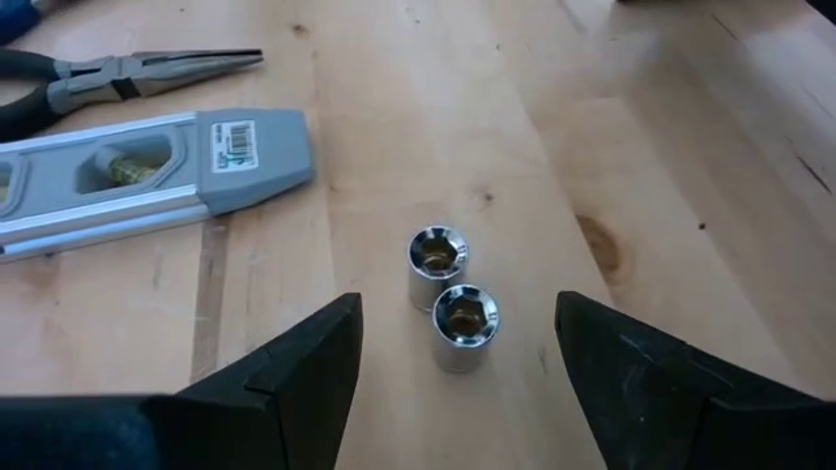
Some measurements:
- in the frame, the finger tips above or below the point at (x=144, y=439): above
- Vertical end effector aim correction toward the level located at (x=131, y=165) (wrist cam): up
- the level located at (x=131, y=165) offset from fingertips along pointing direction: 5.1 cm
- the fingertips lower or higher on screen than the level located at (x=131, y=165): lower
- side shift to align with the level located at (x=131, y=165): 11.3 cm to the left
